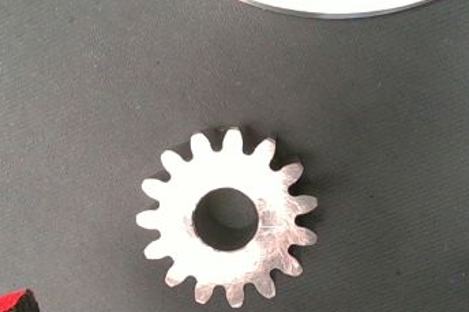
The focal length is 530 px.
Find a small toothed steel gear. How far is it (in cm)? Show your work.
Position in the image: (213, 169)
Edge pixels: (159, 234), (313, 197)
Size in the image = √((313 - 159)² + (234 - 197)²) = 158 px
True size ≈ 3.6 cm
Depth = focal length · true size / size in the image = 530 · 3.6 / 158 = 12.1 cm
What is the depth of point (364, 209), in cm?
14.1
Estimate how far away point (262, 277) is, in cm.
12.2
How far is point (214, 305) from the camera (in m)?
0.149
